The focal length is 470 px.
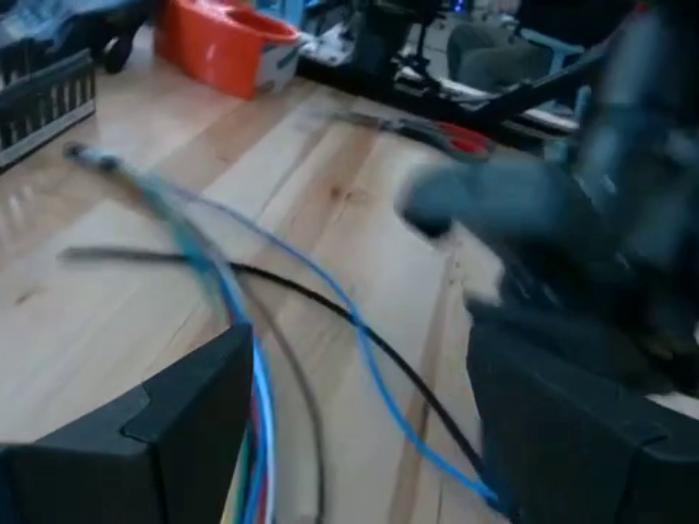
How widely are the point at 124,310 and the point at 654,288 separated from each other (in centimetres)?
21.4

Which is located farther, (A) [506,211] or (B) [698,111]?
(B) [698,111]

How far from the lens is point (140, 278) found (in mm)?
238

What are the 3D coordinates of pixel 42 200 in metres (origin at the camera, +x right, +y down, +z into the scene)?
(-0.181, -0.037, 0.264)

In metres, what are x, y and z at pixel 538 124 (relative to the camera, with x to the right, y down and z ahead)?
(0.207, -0.152, 0.538)

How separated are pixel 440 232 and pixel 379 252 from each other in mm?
150

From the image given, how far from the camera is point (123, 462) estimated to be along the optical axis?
0.048 meters

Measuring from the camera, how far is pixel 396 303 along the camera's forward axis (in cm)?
27.7

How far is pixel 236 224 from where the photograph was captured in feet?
0.968

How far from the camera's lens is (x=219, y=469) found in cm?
7.9

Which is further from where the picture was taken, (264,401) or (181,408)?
(264,401)

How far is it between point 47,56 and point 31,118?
0.119 metres

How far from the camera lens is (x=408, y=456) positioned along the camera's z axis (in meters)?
0.202

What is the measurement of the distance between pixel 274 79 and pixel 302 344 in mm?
327

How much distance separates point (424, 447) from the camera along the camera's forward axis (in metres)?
0.208

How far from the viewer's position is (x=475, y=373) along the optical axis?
0.102 meters

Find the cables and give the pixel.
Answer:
(230, 288)
